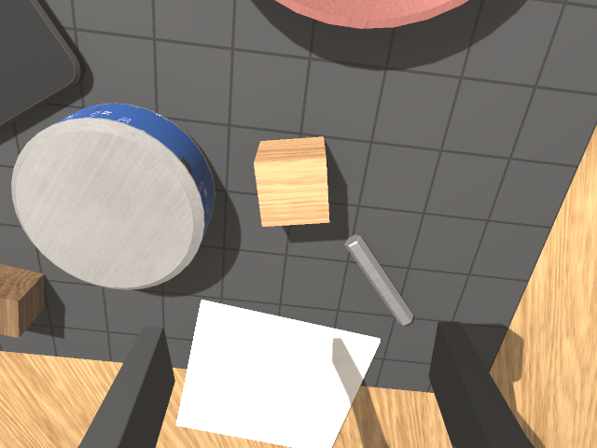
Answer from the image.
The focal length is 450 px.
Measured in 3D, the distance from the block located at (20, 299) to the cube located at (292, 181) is sixteen centimetres.
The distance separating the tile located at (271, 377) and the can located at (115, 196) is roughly sixteen centimetres.
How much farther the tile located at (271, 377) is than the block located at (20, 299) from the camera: five centimetres.
